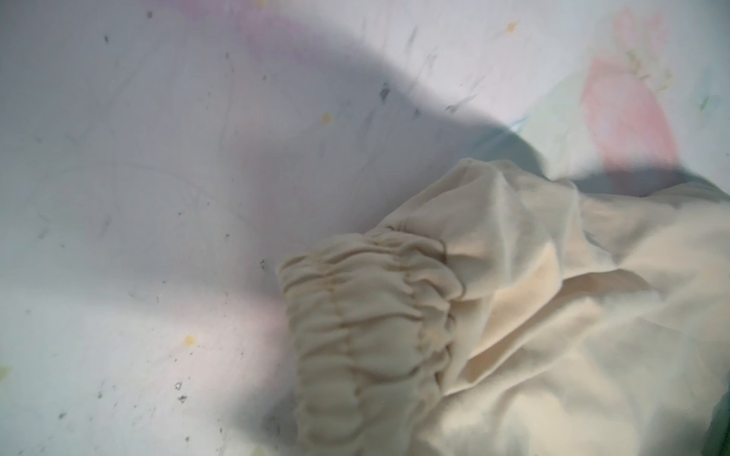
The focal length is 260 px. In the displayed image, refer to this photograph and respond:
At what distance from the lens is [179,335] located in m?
0.12

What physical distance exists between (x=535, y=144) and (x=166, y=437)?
0.26 metres

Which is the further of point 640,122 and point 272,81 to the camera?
point 640,122

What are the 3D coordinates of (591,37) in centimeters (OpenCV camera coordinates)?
(16.1, -13.5, 17.5)

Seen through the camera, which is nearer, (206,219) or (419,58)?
(206,219)

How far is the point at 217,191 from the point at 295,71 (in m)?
0.06

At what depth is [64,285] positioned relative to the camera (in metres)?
0.10

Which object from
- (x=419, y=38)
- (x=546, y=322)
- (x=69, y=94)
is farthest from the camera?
(x=546, y=322)

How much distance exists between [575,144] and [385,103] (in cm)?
15.2

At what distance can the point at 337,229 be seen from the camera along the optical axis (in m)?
0.13

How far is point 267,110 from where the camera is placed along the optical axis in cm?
11.5

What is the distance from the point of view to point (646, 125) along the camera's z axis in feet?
0.69

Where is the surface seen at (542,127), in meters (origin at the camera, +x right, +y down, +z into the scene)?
(0.125, -0.076, 0.172)

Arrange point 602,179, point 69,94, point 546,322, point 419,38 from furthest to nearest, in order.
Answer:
point 602,179 → point 546,322 → point 419,38 → point 69,94

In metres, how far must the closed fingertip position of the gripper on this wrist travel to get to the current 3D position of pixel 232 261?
0.08

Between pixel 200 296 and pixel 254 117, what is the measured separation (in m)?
0.08

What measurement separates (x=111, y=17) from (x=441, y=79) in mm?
145

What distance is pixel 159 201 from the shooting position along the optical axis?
0.348ft

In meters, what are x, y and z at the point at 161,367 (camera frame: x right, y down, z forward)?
(-0.088, 0.050, 0.115)

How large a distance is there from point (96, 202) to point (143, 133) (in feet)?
0.10

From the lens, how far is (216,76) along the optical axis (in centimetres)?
10.7

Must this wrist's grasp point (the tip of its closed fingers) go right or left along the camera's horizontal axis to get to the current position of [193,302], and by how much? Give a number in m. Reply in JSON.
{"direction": "left", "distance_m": 0.073}

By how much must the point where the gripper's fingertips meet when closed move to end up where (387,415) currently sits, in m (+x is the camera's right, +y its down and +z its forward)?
(0.013, 0.010, 0.005)

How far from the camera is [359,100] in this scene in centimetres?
12.8

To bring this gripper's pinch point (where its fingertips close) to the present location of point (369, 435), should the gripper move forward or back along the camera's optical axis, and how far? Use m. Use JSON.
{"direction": "back", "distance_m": 0.026}

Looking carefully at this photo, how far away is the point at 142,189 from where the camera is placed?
0.341 feet
